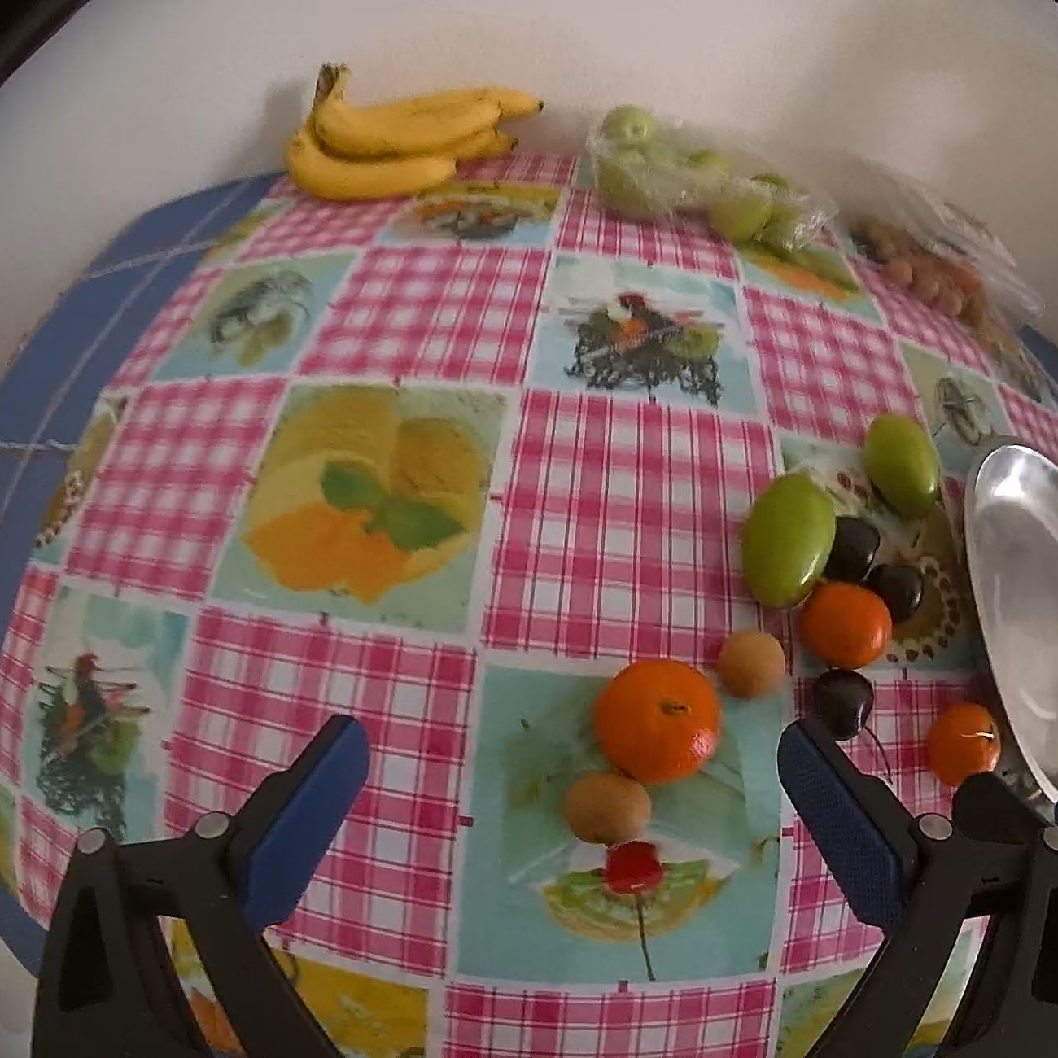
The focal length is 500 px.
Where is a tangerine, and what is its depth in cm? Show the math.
Pixel: (659, 710)
Edge pixels: (593, 721), (719, 721)
Span in pixels = 719 - 593 = 126 px
True span ≈ 3.9 cm
Distance = focal length · true span / span in pixels = 500 · 3.9 / 126 = 15.5 cm
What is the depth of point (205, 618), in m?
0.17
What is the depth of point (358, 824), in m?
0.15
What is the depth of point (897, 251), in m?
0.32
